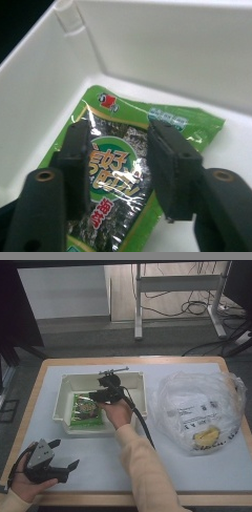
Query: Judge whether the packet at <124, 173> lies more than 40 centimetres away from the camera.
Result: No
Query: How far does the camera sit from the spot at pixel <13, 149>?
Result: The camera's distance to the spot at pixel <13, 149> comes out to 18.9 centimetres.
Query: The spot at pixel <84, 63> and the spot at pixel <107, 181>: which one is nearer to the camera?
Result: Comparing the spot at pixel <84, 63> and the spot at pixel <107, 181>, the smaller distance from the camera belongs to the spot at pixel <107, 181>.
